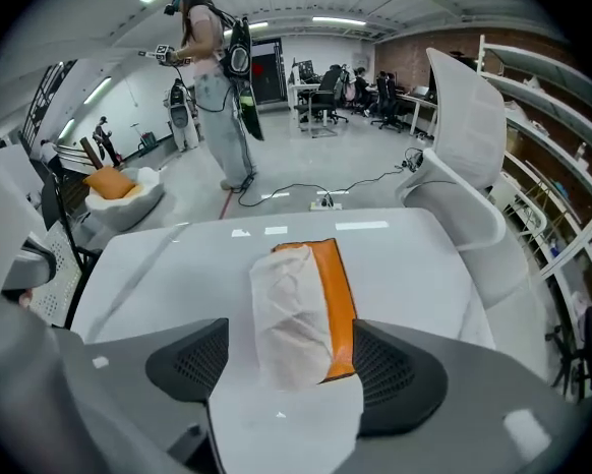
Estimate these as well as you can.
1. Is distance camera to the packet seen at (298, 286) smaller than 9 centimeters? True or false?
false
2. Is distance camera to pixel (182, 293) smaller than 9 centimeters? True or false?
false
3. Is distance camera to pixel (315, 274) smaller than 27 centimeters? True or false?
true
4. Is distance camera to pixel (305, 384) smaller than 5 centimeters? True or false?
false
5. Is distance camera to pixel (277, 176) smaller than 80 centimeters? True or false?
false
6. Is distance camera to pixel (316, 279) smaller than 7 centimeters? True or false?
false
